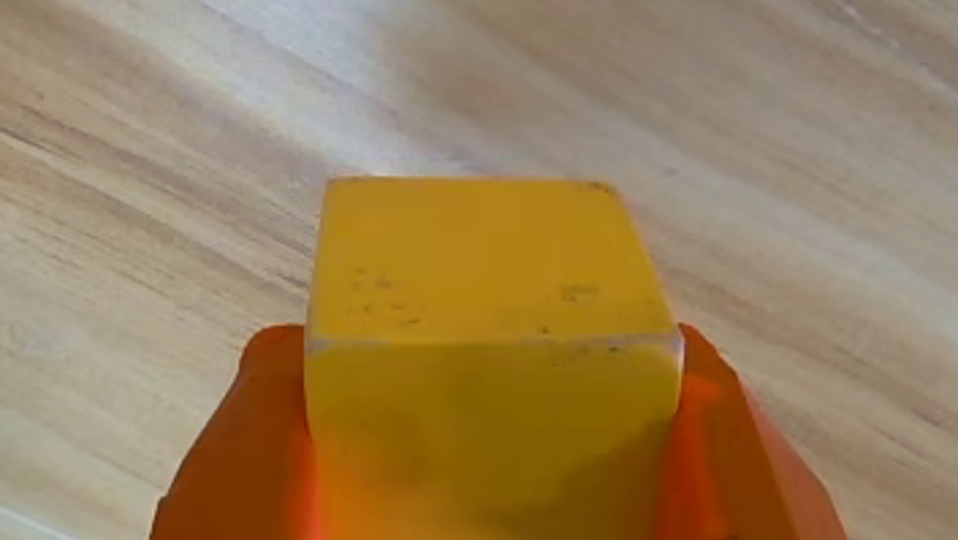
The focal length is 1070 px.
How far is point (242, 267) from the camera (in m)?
0.22
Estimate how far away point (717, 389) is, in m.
0.12
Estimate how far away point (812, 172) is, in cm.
20.3
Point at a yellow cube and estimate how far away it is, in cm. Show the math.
Pixel: (492, 326)
Endpoints: (308, 392), (677, 392)
Size in the image = 677 - 308 = 369 px
Actual size ~ 4.1 cm
Depth = focal length * actual size / size in the image = 1070 * 4.1 / 369 = 11.9 cm
